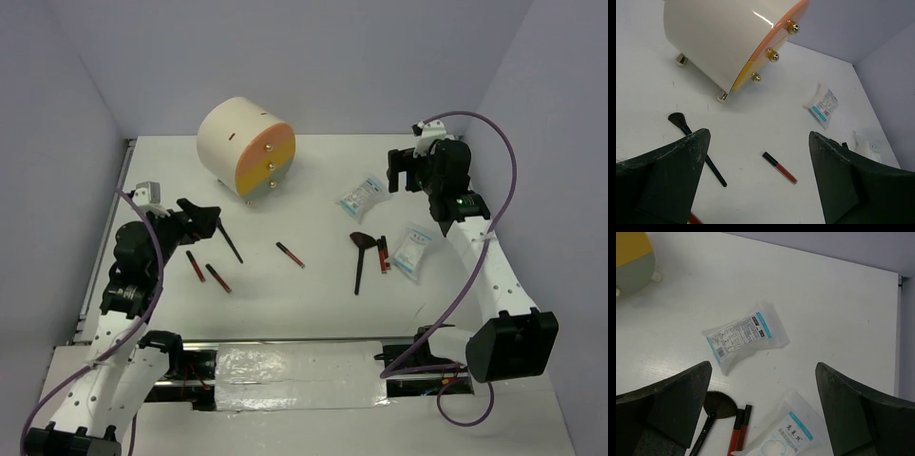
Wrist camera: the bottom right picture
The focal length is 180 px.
The actual distance between the dark fan-headed brush at (719, 404) and the spot at (770, 303) is close to twenty-five centimetres.
The distance between the lens and the spot at (682, 346) is forty centimetres.
Of the spot at (811, 281) and the dark fan-headed brush at (719, 404), the camera is farther from the spot at (811, 281).
The distance from the camera to the spot at (887, 325) is forty-four centimetres.
Given the spot at (698, 377) and the spot at (623, 282), the farther one from the lens is the spot at (623, 282).
In camera coordinates, the spot at (852, 353) has a depth of forty-two centimetres.
